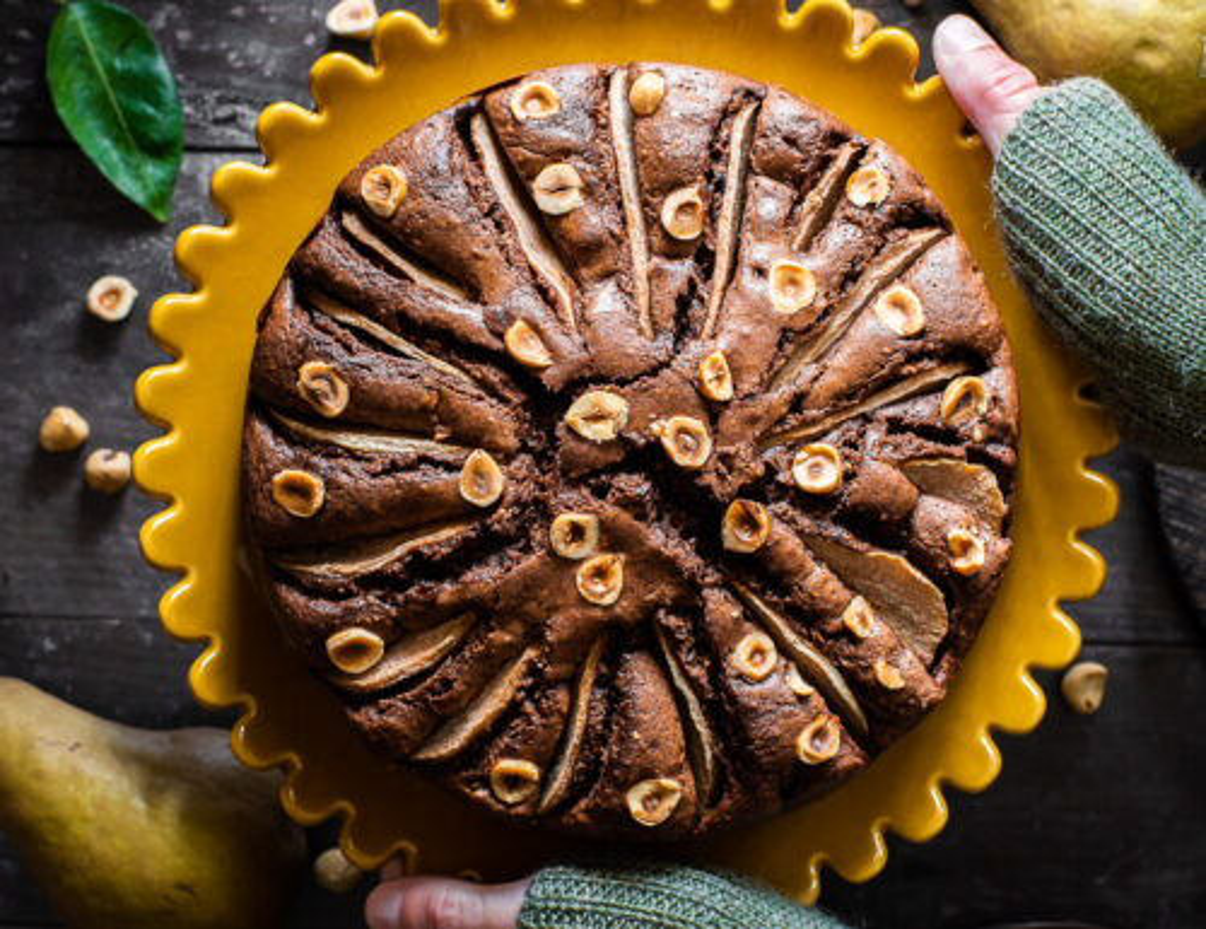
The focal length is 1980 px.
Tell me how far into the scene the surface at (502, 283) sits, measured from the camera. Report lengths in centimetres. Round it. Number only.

57

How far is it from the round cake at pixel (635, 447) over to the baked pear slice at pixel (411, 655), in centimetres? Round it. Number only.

9

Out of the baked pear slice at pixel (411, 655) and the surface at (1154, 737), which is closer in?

baked pear slice at pixel (411, 655)

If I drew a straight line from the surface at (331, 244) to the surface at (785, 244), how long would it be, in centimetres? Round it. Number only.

13

